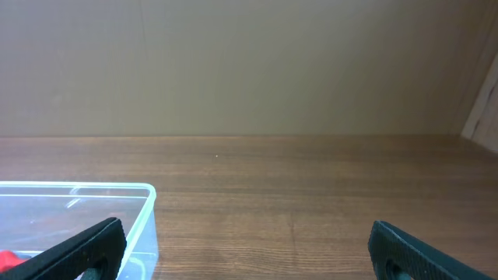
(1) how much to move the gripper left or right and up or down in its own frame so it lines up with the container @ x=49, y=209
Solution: 23.5 centimetres to the left, 12.8 centimetres down.
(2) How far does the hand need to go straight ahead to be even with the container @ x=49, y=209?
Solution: ~16.1 centimetres.
